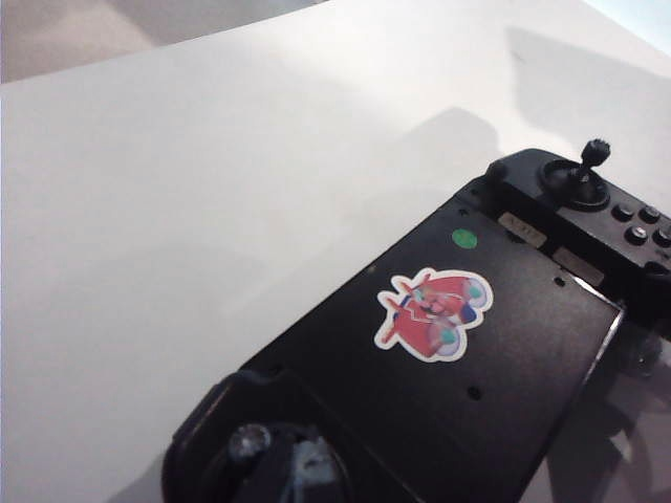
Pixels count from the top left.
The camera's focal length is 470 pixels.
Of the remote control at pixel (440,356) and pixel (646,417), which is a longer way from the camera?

pixel (646,417)

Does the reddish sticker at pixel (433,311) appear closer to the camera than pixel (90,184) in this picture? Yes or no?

yes

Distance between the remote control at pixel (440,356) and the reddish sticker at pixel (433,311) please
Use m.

0.017 m

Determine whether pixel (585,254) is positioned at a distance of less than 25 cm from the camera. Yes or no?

yes

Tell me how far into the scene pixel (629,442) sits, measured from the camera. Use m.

0.186 m

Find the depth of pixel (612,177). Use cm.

28.7 cm

